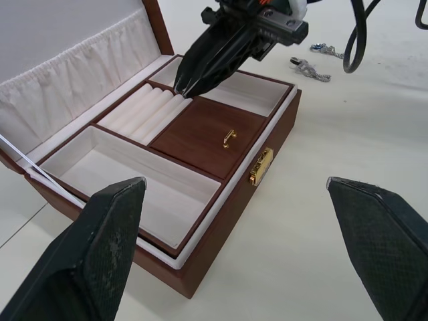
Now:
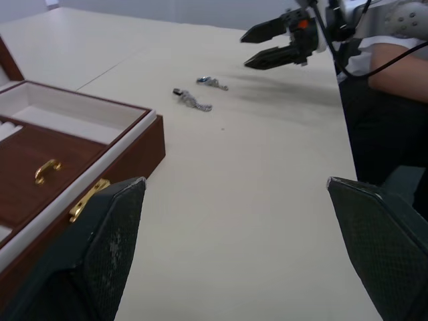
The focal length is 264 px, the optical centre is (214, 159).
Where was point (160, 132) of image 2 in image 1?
[297, 105]
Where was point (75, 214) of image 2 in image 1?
[254, 174]
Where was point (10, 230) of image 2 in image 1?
[220, 183]
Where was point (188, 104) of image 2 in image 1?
[307, 74]
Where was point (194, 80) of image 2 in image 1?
[308, 47]
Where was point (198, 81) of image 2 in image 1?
[312, 48]
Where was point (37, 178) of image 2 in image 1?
[225, 143]
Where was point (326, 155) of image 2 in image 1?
out of view
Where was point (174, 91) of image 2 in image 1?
[292, 60]
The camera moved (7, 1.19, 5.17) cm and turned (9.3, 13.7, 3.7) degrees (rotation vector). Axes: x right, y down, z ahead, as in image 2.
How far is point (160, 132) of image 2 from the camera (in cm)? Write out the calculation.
Same point in image 1: (297, 105)
Lens distortion: small
Corrected for the turn = (297, 105) rotated by (-9.3, -13.7, -3.7) degrees = (228, 147)
Disparity in x = 228 − 160 = 68 px
Pixels from centre = 228 − 214 = 14 px
Depth = (focal length × move right − pixels from centre × move ahead) / disparity = (264 × 7 − 14 × 5.17) / 68 = (1848 − 72.38) / 68 = 1775.62 / 68 = 26.1 cm
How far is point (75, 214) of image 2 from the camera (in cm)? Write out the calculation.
Same point in image 1: (254, 174)
Lens distortion: small
Corrected for the turn = (254, 174) rotated by (-9.3, -13.7, -3.7) degrees = (193, 217)
Disparity in x = 193 − 75 = 118 px
Pixels from centre = 193 − 214 = -21 px
Depth = (focal length × move right − pixels from centre × move ahead) / disparity = (264 × 7 − (-21) × 5.17) / 118 = (1848 − (-108.57)) / 118 = 1956.57 / 118 = 16.6 cm
